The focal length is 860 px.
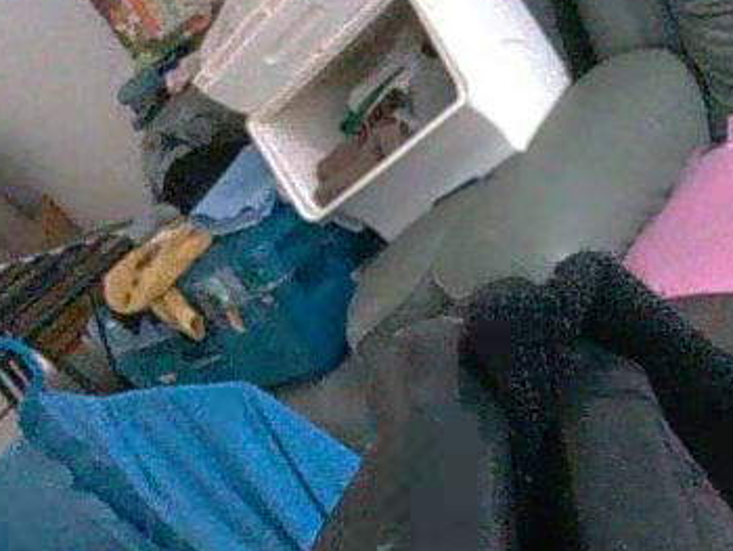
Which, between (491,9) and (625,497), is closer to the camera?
(625,497)

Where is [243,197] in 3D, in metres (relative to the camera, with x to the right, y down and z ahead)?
(-0.183, -0.115, 1.308)

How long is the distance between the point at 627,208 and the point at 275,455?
1.706 ft

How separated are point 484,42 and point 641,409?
46.08 inches

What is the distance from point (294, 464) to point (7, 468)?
0.28m

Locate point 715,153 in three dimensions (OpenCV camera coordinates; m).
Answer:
(0.455, -0.159, 1.073)

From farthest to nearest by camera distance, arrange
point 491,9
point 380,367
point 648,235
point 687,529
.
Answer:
point 491,9
point 648,235
point 380,367
point 687,529

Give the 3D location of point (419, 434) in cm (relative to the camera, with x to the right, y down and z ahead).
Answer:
(0.4, 1.2, 6.4)

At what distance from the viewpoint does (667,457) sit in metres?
0.06

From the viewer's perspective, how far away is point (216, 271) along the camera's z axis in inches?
49.32

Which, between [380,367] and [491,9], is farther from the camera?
[491,9]

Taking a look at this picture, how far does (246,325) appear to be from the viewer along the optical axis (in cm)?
127.2

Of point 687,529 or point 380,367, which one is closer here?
point 687,529

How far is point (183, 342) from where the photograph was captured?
1363mm

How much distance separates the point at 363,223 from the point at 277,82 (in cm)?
23.5

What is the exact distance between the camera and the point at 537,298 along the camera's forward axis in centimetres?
7.5

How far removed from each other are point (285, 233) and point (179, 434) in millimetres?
426

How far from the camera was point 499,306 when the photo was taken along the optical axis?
0.243ft

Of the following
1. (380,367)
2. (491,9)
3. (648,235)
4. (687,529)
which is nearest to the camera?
(687,529)

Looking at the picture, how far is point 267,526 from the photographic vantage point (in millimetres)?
865

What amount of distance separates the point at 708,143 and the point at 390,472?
1248 millimetres

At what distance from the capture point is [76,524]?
0.85 meters

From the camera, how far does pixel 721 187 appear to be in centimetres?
97.6
